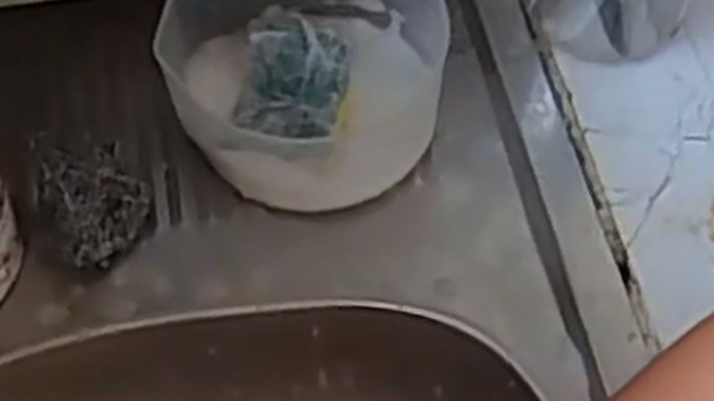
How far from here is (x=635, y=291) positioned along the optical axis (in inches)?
22.24

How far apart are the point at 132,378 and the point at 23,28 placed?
0.216 metres

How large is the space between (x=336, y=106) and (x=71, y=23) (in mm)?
176

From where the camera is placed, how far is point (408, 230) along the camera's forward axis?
601 mm

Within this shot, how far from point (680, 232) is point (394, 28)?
197mm

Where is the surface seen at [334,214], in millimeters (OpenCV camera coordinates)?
(-12, 8, 600)

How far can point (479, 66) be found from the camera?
0.652 meters

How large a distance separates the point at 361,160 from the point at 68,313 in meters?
0.174

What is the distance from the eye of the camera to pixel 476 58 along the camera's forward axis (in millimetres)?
655

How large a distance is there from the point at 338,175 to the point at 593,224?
135mm

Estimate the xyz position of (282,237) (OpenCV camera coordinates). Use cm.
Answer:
(-4.0, 2.0, 59.2)

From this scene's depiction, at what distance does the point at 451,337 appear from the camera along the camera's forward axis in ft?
1.881

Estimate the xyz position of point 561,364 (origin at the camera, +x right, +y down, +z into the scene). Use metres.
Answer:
(0.100, 0.080, 0.548)

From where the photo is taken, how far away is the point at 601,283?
0.570 meters

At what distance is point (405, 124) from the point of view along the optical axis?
0.600m

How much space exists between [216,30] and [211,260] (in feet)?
0.496

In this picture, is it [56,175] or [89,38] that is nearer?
[56,175]

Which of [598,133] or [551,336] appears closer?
[551,336]

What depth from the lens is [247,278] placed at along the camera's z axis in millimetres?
579

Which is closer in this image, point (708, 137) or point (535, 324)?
point (535, 324)

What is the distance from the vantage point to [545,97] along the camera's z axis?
630mm
